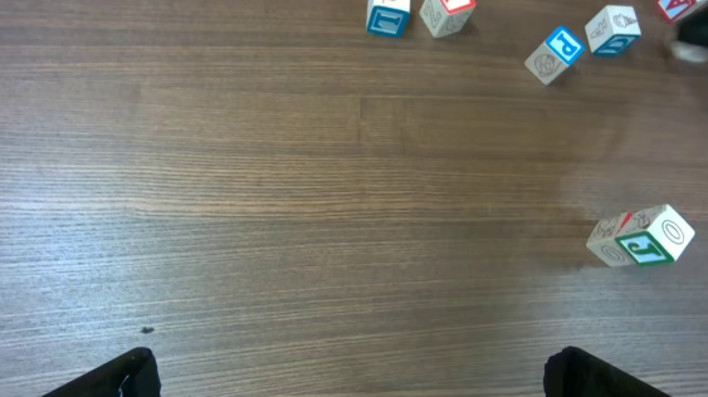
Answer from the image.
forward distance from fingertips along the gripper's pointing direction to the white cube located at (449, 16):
30.4 centimeters.
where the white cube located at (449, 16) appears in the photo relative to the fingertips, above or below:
Above.
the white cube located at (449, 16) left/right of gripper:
Right.
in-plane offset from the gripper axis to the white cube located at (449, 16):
7.4 centimeters to the right; 7.9 centimeters up.
